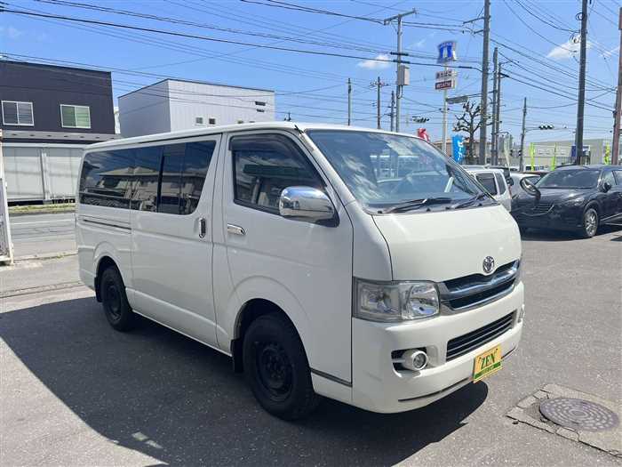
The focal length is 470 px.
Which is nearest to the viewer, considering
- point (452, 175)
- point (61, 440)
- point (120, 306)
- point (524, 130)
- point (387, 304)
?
point (387, 304)

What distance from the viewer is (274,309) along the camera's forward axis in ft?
11.2

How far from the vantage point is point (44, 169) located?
81.6 feet

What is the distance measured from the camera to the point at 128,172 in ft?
16.3

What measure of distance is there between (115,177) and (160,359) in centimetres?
207

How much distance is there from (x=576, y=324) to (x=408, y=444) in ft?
10.8

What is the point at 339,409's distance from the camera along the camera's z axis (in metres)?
3.58

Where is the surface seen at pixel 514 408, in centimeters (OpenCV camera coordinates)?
(151, 130, 352)

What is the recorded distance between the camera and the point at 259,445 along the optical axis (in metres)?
3.10

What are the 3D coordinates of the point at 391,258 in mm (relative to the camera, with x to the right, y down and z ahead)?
(453, 140, 2668)

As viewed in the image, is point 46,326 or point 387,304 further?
point 46,326

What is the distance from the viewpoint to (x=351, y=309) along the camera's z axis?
9.07ft

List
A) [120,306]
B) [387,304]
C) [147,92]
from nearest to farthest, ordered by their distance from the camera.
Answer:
1. [387,304]
2. [120,306]
3. [147,92]

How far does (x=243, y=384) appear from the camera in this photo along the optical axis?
400 cm

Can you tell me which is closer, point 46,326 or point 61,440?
point 61,440

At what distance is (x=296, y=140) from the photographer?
3.27 m

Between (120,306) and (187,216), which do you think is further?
(120,306)

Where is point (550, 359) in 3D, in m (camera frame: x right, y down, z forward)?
(2.22, 1.17, 4.40)

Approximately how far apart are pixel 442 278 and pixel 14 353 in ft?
14.5

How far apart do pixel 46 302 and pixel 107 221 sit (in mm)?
2380

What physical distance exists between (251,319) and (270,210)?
0.89 metres

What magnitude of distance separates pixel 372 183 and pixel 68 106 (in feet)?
109

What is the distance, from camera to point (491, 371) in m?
3.21
